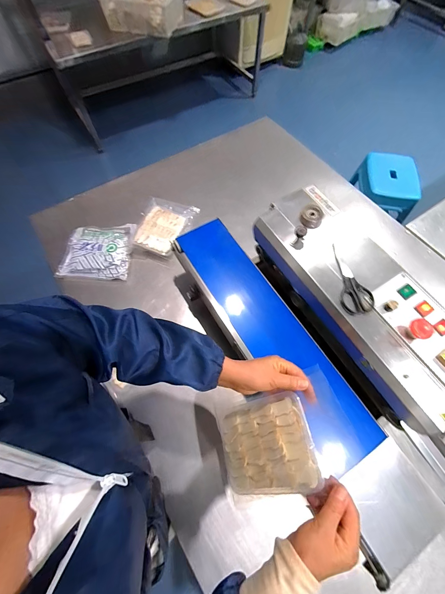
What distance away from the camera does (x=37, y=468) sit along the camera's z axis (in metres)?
0.200

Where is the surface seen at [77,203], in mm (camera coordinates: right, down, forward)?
(-483, -312, 839)

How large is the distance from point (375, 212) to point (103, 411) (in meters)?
0.972

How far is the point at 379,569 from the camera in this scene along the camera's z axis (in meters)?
0.417

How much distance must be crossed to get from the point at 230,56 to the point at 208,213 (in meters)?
2.154

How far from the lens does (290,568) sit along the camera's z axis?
0.956 ft

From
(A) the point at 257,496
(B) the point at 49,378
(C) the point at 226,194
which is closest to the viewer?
(B) the point at 49,378

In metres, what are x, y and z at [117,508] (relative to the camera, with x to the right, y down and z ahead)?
(-0.103, 0.206, 0.246)

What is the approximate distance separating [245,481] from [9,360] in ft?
1.297

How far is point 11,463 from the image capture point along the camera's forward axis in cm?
18.9

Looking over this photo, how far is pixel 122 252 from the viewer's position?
2.577 ft

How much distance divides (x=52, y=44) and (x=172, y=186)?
1907mm

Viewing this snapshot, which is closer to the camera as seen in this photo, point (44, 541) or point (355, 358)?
point (44, 541)

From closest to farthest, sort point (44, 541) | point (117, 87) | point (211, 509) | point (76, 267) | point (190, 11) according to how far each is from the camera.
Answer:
point (44, 541) < point (211, 509) < point (76, 267) < point (190, 11) < point (117, 87)

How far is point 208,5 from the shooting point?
5.247 feet

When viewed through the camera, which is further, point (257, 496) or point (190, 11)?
point (190, 11)

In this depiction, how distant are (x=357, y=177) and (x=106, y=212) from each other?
53.41 inches

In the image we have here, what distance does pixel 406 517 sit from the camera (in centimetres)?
44.3

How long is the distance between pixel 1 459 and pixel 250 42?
2773mm

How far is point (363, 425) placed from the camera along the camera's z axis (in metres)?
0.506

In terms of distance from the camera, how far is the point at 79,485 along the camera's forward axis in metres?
0.240

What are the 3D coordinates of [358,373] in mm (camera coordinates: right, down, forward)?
(291, 163, 541)

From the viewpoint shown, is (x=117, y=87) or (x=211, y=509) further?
(x=117, y=87)
